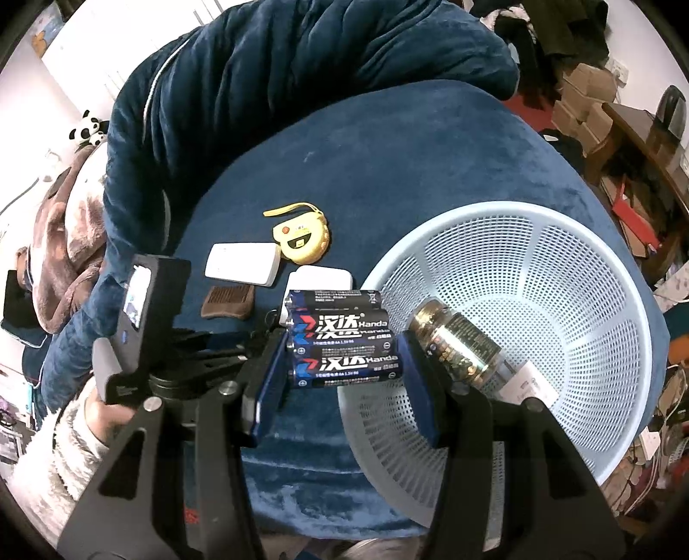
**Depth estimate for the spot at 503,224, please.
A: 12 centimetres B: 20 centimetres**
B: 20 centimetres

**Which lies at a shorter distance from the camera: the spot at 373,362 or the spot at 214,337?
A: the spot at 214,337 B: the spot at 373,362**
B: the spot at 373,362

**the depth at the spot at 276,279?
A: 144 centimetres B: 295 centimetres C: 70 centimetres D: 34 centimetres**
D: 34 centimetres

